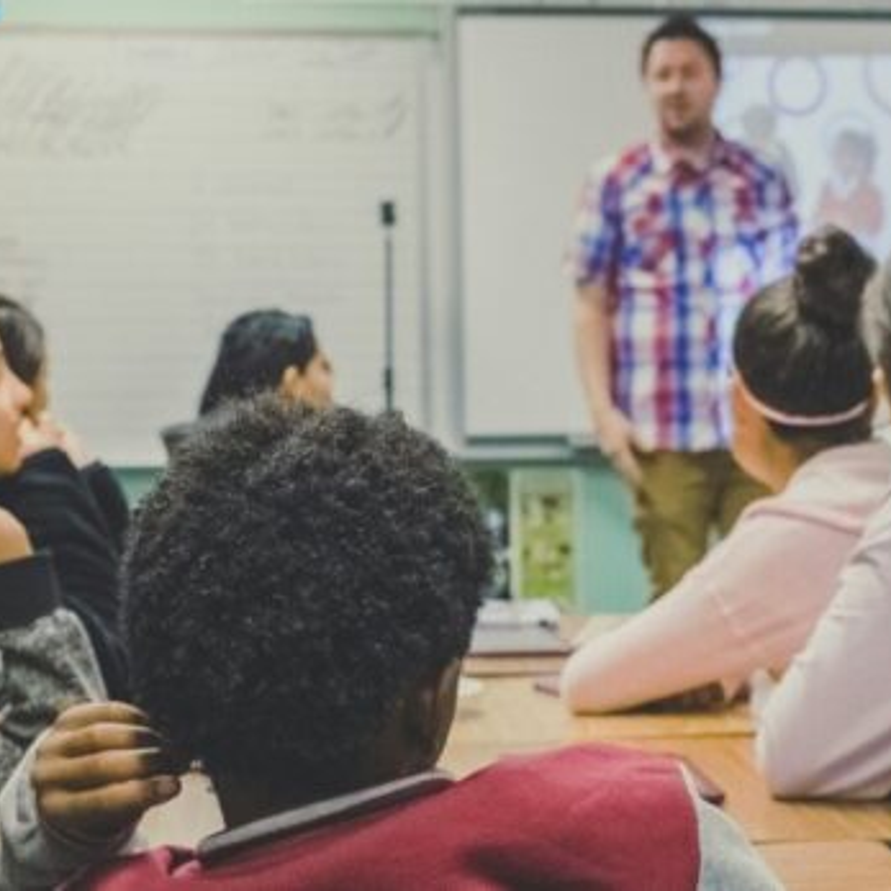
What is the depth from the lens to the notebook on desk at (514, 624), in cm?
295.7
